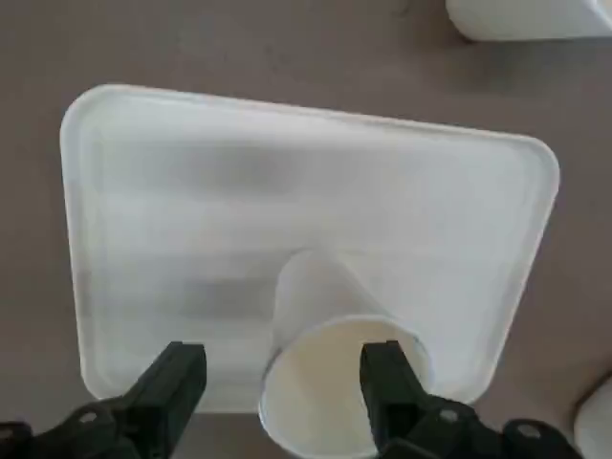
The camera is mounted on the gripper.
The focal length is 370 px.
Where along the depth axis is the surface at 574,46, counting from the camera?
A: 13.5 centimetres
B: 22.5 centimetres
B
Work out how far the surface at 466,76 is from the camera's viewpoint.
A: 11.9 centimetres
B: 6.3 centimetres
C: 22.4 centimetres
C
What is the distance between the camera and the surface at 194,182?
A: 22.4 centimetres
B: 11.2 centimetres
A
